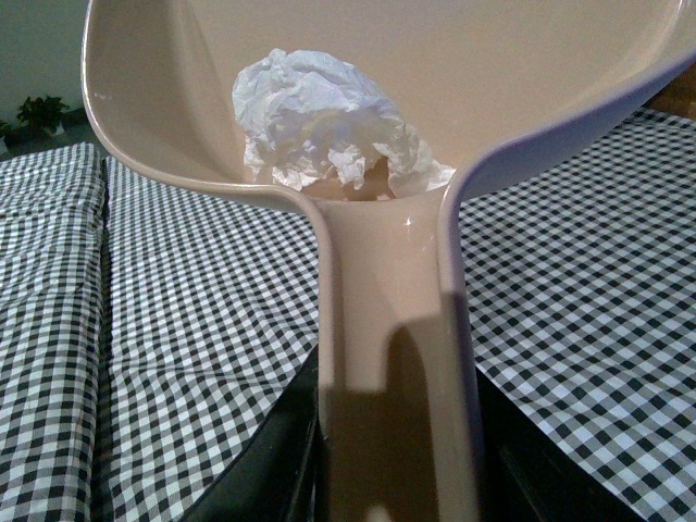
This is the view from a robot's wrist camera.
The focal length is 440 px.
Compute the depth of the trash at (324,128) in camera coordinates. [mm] 142 mm.
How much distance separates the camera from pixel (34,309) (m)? 0.584 m.
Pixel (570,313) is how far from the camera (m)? 0.472 m.
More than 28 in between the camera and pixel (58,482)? No.
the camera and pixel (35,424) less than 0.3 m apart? No.
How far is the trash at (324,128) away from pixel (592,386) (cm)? 37.9 cm.
